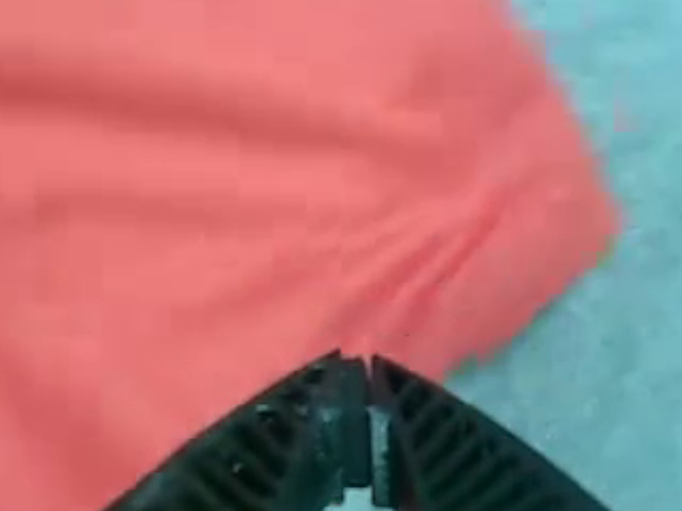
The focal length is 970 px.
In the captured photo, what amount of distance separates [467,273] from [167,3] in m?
0.099

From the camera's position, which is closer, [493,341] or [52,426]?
[52,426]

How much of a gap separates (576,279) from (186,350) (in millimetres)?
107

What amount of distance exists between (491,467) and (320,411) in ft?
0.077

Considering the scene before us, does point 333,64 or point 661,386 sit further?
point 661,386

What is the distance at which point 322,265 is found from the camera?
0.778 ft

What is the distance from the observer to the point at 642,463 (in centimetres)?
28.1

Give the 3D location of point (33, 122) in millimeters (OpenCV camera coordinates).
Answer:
(-65, -28, 212)

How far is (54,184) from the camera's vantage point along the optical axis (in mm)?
215

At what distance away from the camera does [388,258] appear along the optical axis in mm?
242

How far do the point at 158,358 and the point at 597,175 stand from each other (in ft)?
0.409

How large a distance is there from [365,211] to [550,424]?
0.083m

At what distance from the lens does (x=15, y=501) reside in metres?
0.222

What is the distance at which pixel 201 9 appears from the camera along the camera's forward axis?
0.220 meters

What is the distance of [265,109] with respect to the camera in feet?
0.747

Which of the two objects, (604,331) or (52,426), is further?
(604,331)

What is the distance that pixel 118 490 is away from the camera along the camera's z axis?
22.9cm

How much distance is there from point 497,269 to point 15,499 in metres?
0.127

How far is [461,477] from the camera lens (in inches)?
4.22

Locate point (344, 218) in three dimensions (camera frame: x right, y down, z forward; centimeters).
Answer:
(0.1, -0.9, 23.7)

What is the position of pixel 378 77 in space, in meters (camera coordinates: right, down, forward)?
(0.009, -0.043, 0.235)
